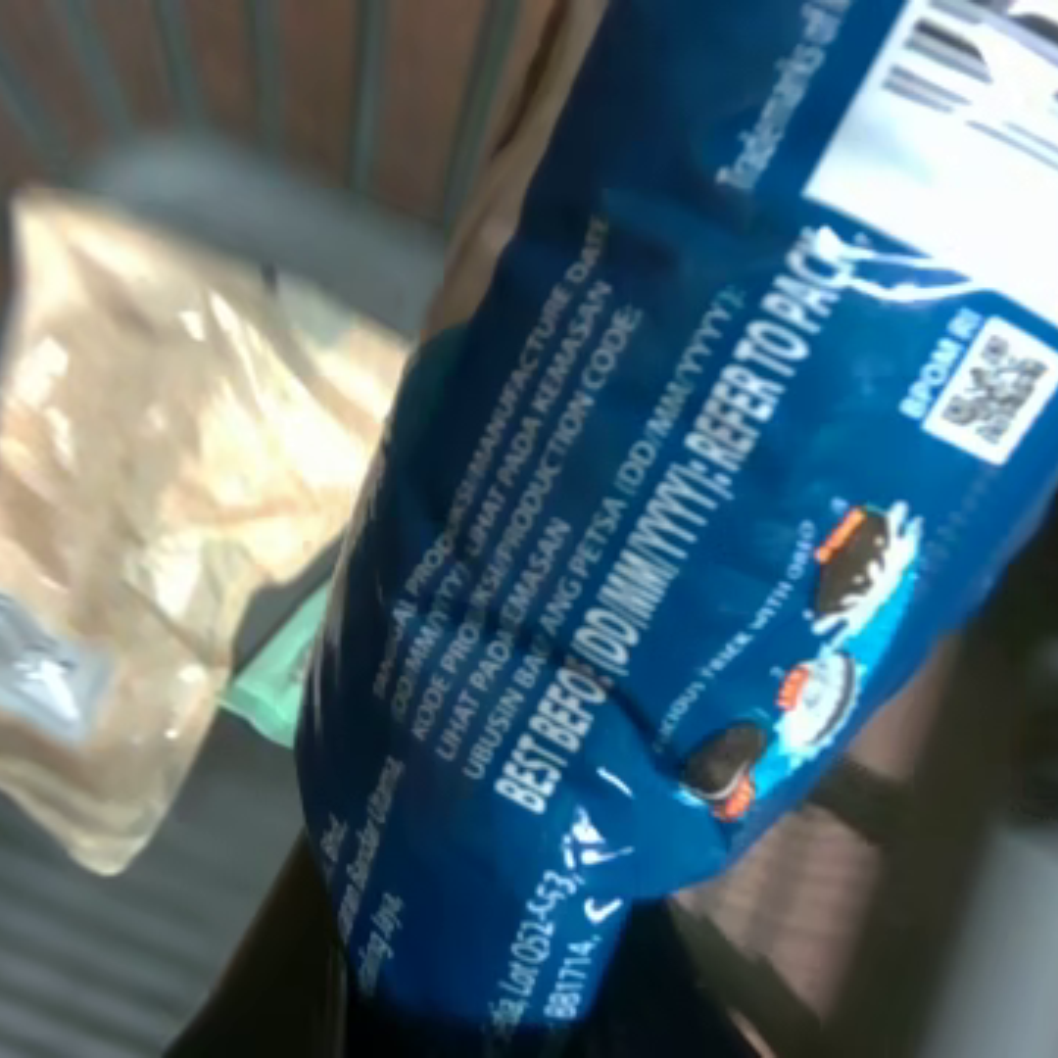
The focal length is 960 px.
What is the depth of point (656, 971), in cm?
6.1
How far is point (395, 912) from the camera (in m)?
0.063
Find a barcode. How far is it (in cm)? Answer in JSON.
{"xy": [1041, 119], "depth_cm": 4.8}
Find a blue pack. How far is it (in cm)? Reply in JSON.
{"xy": [897, 210], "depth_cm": 4.9}
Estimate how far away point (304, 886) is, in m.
0.069
